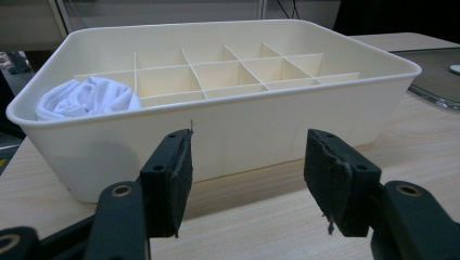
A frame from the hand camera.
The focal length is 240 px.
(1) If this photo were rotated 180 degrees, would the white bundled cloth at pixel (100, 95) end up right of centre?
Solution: yes
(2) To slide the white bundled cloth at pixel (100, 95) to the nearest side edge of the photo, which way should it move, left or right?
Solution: left
